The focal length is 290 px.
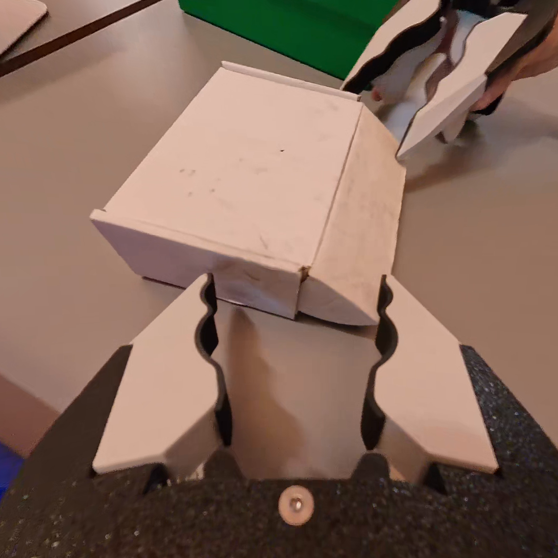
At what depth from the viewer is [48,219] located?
0.218 metres

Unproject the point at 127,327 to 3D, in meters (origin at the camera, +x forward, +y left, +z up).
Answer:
(0.175, 0.087, -0.029)

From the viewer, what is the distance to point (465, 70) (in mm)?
192

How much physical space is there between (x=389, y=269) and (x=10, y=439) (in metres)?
0.215

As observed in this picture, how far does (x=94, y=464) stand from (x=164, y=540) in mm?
25

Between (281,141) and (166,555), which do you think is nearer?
(166,555)

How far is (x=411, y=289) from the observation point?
191mm

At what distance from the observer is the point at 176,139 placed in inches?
7.12

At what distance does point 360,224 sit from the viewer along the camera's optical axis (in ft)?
0.546

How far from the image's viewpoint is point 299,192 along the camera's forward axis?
0.531 ft

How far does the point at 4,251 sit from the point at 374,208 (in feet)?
0.774

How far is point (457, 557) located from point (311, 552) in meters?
0.022

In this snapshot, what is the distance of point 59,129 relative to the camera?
0.890 ft

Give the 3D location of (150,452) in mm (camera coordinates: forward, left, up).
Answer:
(61, 27, -37)

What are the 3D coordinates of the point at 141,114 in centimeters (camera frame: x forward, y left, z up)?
(28.6, 12.0, 14.5)

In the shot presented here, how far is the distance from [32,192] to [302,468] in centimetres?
26.1

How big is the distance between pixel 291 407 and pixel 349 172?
5.42 inches

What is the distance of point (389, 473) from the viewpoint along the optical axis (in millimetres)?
53

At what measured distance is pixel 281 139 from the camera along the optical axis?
7.26 inches
